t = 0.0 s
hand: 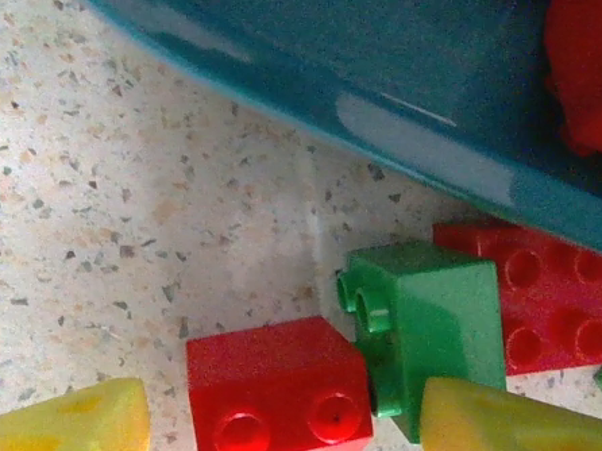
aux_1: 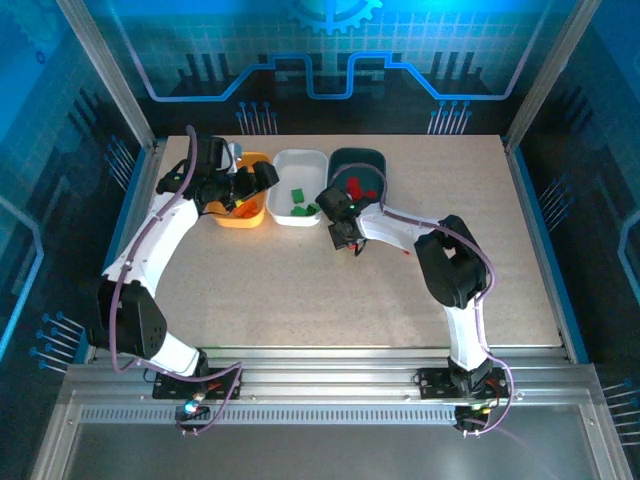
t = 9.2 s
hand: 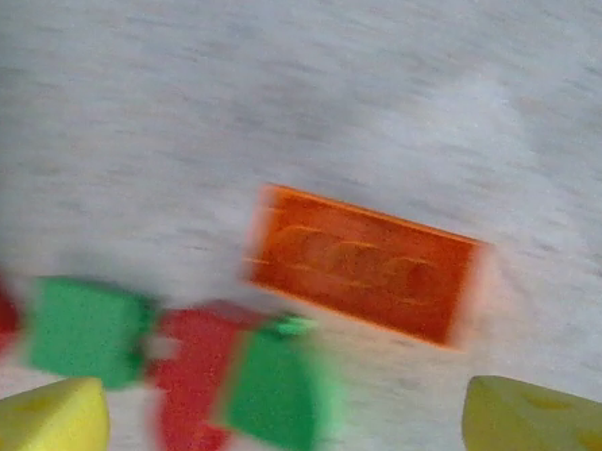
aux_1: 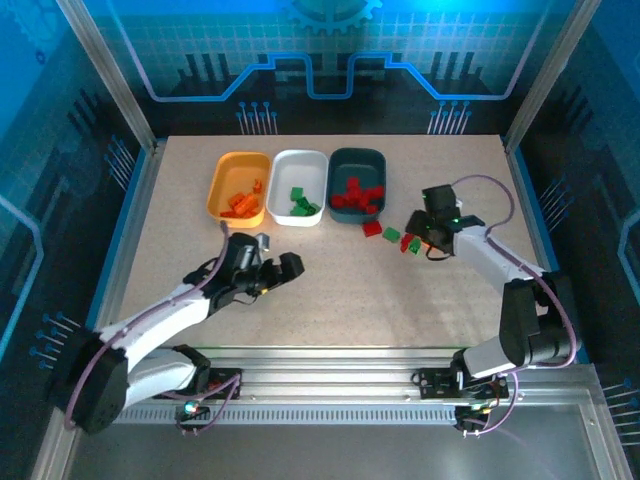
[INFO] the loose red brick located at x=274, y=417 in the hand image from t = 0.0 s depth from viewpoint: 9 cm
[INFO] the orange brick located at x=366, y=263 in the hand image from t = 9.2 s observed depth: 16 cm
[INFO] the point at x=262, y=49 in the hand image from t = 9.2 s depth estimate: 19 cm
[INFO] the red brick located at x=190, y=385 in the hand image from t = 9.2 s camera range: 15 cm
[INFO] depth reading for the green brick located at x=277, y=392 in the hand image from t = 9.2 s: 15 cm
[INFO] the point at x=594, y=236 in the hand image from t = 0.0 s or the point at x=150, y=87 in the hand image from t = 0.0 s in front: the point at x=594, y=236 in the hand image from t = 0.0 s
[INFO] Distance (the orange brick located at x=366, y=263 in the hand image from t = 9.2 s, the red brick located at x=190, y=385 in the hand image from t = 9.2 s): 6 cm
